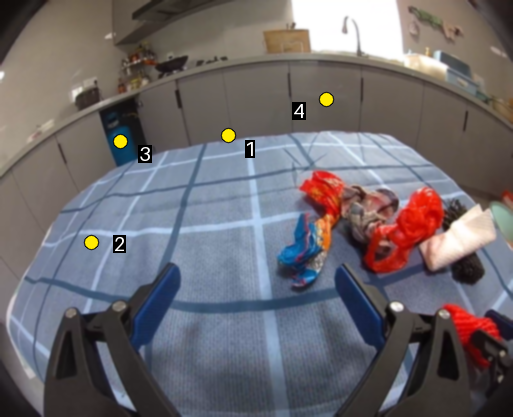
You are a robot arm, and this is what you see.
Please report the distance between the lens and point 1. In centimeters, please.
Approx. 132.7 cm
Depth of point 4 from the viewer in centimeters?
Approx. 97.8 cm
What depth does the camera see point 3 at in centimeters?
Approx. 130.2 cm
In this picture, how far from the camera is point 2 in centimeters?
Approx. 22.3 cm
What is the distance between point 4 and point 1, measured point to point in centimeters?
Approx. 71.2 cm
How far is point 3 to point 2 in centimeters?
Approx. 153.8 cm
